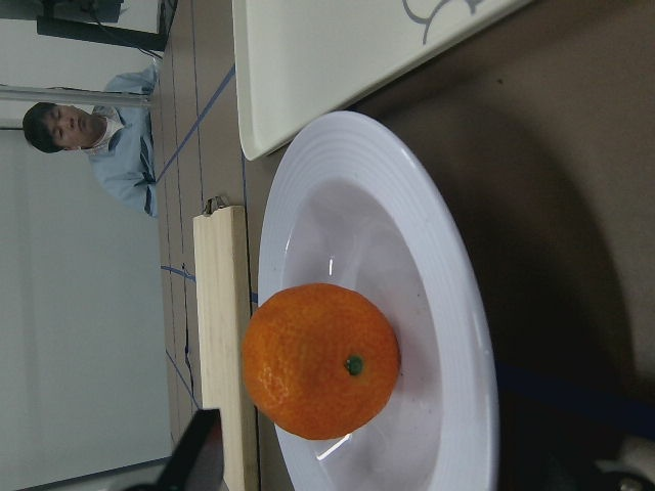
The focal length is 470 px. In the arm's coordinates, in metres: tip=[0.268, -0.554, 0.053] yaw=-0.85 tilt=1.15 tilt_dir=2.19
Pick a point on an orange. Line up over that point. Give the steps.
Orange: at (319, 348)
Going straight down, the gripper lands at: (482, 397)
Error right in the picture ≈ -0.038 m
Error up in the picture ≈ 0.017 m
Picture right, in the arm's axes = (cos(yaw), sin(yaw)) = (cos(-0.85), sin(-0.85)) = (0.660, -0.751)
Picture up, in the arm's axes = (-sin(yaw), cos(yaw)) = (0.751, 0.660)
Move = error right × picture right + error up × picture up = -0.038 × (0.660, -0.751) + 0.017 × (0.751, 0.660) = (-0.012, 0.040) m
New position = tip + move = (0.268, -0.554) + (-0.012, 0.040) = (0.256, -0.514) m
Length of the move = √((-0.012)² + 0.040²) = 0.042 m
Lined up to begin with (within 0.02 m)? 0.042 ≥ 0.02, so no
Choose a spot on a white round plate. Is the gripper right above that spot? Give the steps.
White round plate: at (358, 219)
Going straight down, the gripper lands at: (482, 397)
Error right in the picture ≈ -0.068 m
Error up in the picture ≈ 0.072 m
Picture right, in the arm's axes = (cos(yaw), sin(yaw)) = (cos(-0.85), sin(-0.85)) = (0.660, -0.751)
Picture up, in the arm's axes = (-sin(yaw), cos(yaw)) = (0.751, 0.660)
Move = error right × picture right + error up × picture up = -0.068 × (0.660, -0.751) + 0.072 × (0.751, 0.660) = (0.009, 0.099) m
New position = tip + move = (0.268, -0.554) + (0.009, 0.099) = (0.277, -0.455) m
Length of the move = √(0.009² + 0.099²) = 0.099 m
Lined up (within 0.02 m)? 0.099 ≥ 0.02, so no
